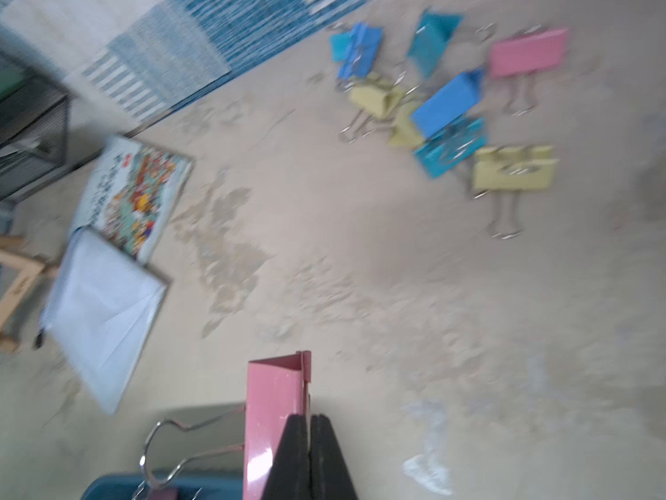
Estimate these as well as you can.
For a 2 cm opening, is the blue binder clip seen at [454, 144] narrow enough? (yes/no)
No
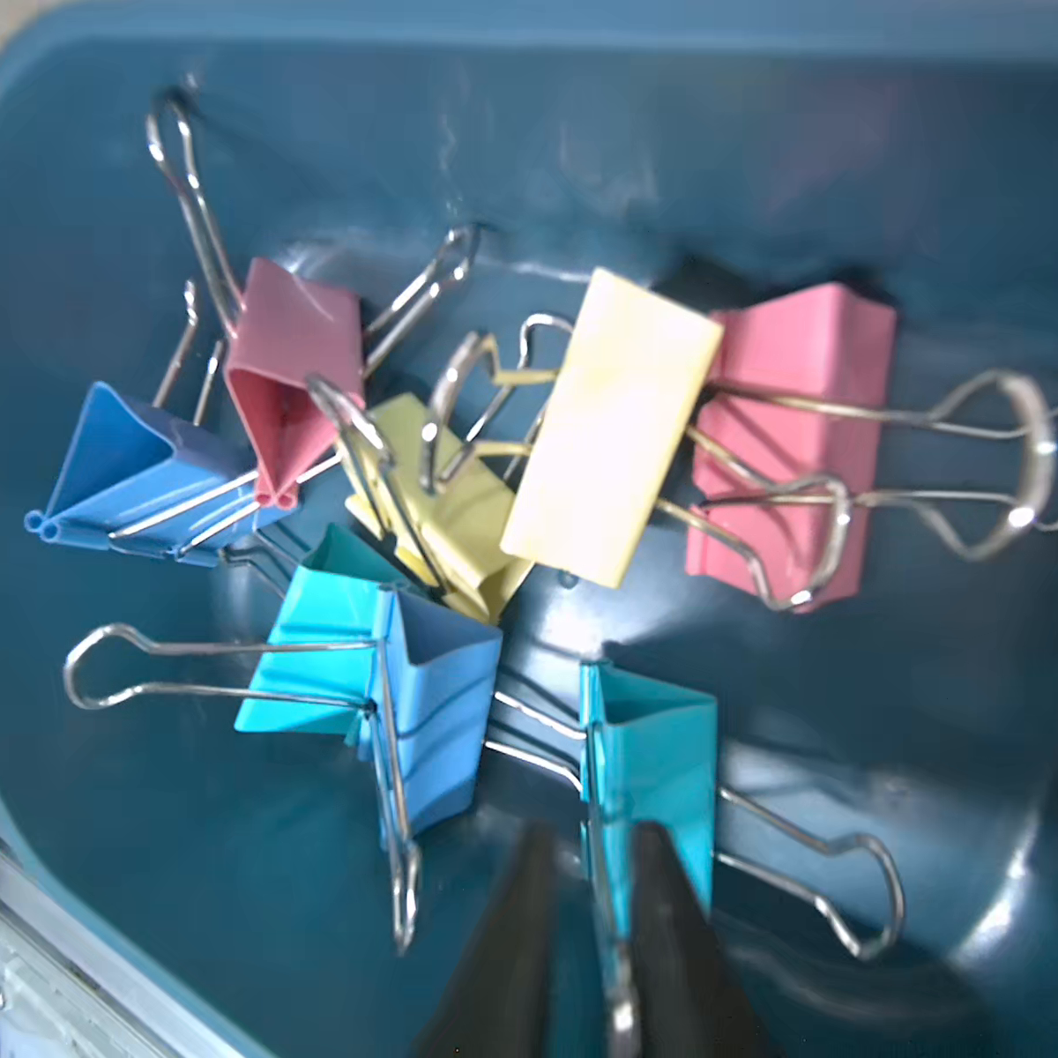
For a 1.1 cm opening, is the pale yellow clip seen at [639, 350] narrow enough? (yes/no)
No
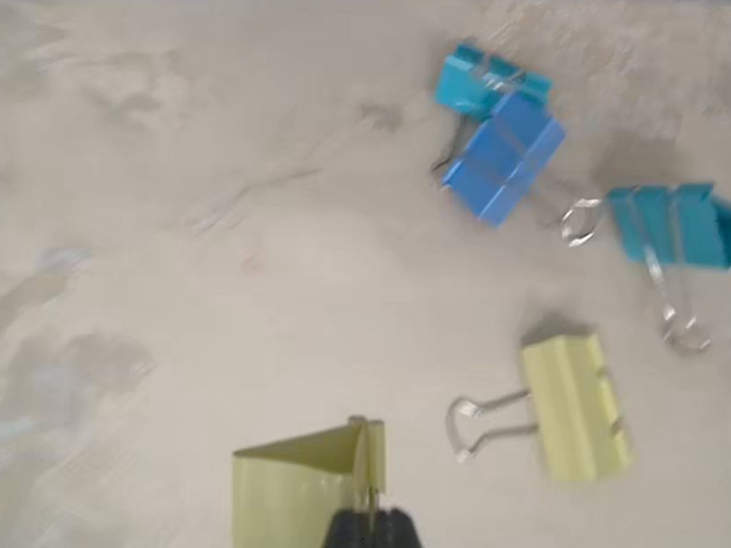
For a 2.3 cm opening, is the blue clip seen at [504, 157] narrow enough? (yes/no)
No
